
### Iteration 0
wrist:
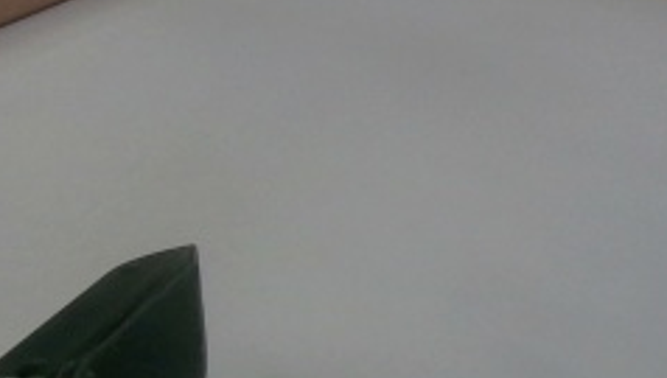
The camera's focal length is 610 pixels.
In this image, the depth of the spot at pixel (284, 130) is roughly 0.303 meters.

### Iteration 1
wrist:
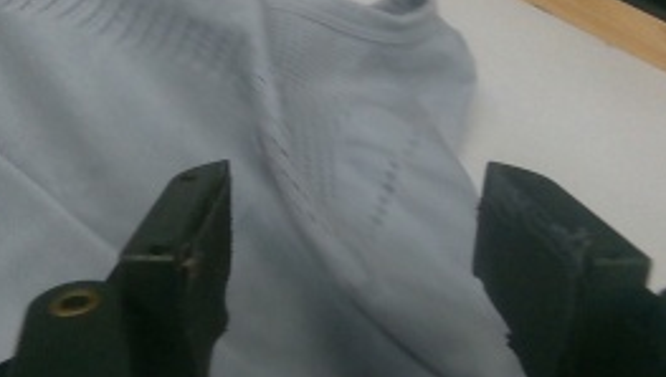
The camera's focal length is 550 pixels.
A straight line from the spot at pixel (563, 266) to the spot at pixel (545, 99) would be 0.261 meters long.
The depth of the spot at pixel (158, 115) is 0.174 meters.
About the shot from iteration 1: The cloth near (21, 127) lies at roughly 0.169 meters from the camera.
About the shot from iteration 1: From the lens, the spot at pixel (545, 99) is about 0.313 meters away.

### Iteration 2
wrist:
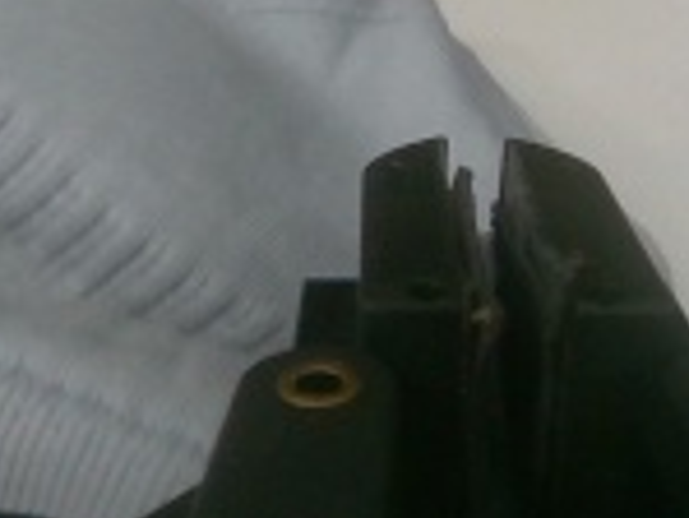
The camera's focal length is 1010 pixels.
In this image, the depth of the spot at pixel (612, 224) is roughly 0.090 meters.
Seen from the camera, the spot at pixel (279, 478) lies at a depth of 0.063 meters.

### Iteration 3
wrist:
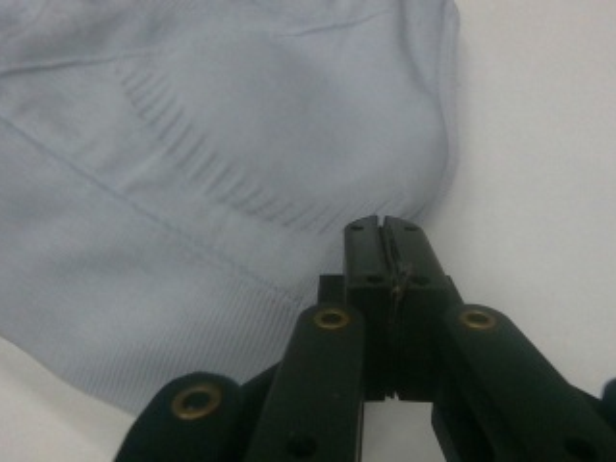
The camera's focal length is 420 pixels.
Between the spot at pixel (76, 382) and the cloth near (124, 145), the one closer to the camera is the spot at pixel (76, 382).

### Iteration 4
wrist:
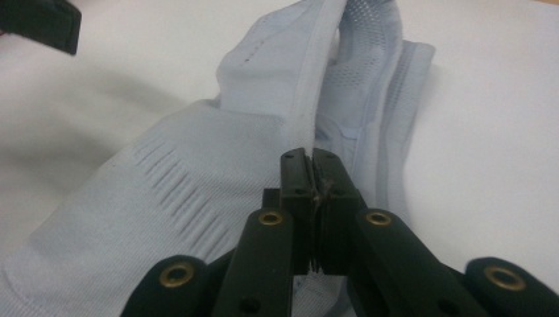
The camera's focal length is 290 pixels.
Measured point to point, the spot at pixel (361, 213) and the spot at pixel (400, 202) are 0.109 meters apart.
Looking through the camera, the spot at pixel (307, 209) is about 0.078 meters away.
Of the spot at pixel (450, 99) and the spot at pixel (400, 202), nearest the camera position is the spot at pixel (400, 202).
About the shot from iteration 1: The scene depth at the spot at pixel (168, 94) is 0.178 meters.
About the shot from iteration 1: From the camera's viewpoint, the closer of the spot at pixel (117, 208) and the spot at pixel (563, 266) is the spot at pixel (563, 266).
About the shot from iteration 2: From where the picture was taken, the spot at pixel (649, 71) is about 0.296 meters away.
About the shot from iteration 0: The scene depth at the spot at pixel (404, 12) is 0.396 meters.
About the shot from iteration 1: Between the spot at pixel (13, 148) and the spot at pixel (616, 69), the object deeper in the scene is the spot at pixel (616, 69).
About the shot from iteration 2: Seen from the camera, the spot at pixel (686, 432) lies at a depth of 0.067 meters.
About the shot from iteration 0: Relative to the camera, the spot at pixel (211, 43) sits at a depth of 0.389 meters.
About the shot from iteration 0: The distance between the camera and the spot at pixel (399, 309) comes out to 0.205 meters.
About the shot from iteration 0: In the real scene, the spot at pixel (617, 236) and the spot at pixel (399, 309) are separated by 0.088 meters, point to point.
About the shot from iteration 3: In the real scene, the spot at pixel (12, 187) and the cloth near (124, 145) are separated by 0.045 meters, point to point.
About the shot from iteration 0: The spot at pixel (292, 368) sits 0.192 meters from the camera.
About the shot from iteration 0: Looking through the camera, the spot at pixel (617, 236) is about 0.217 meters away.
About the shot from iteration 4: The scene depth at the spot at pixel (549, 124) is 0.195 meters.
